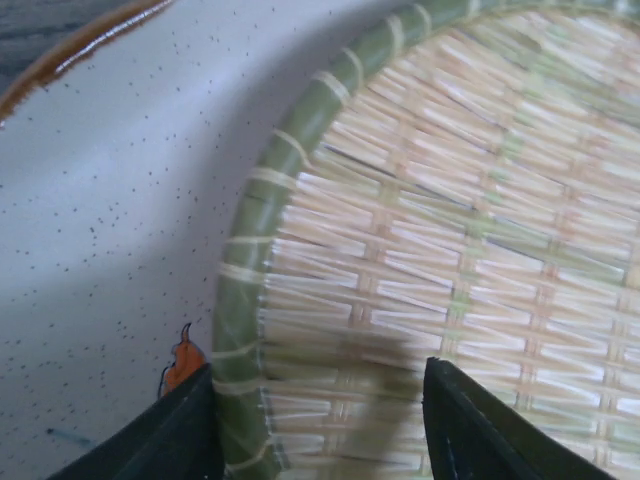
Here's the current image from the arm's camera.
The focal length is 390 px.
From this vantage point, how far off is pixel column 212, row 211? Round it.
=> 4 inches
Who is nearer to the camera, pixel column 616, row 435 or pixel column 55, row 388?
=> Pixel column 55, row 388
Work out how far pixel column 125, row 183 is from the camera's viewpoint. Round it.
=> 4 inches
depth of pixel column 477, row 37
Round it.
=> 4 inches
How far away from the viewer does pixel column 579, row 104 sit? Round it.
=> 4 inches
For this image, determine the depth of pixel column 142, row 142. Round it.
=> 4 inches
